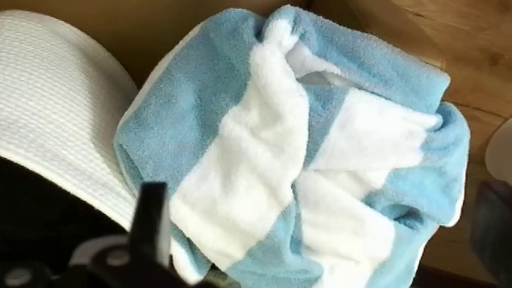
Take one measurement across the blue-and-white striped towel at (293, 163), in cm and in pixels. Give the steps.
Physical size ≈ 36.9 cm
Edge pixels: (134, 103), (453, 223)
Size in pixels = √((453 - 134)² + (223 - 103)²) = 341 px
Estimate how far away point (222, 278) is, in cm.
73.5
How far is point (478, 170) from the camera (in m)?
1.506
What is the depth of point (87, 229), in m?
0.748
